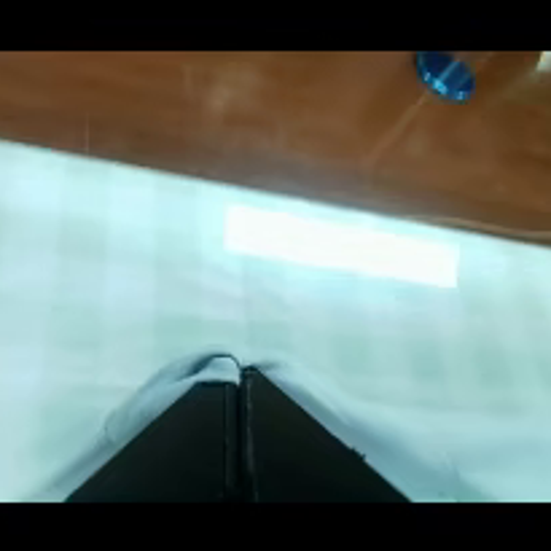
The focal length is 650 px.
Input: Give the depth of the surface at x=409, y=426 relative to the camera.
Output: 0.546 metres.
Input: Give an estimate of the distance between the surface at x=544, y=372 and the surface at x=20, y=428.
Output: I'd say 0.486 metres.
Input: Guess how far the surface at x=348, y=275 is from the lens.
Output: I'd estimate 0.596 metres.
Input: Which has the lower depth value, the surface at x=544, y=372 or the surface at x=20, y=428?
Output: I'd say the surface at x=20, y=428.
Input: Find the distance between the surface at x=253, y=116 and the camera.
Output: That's 0.648 metres.
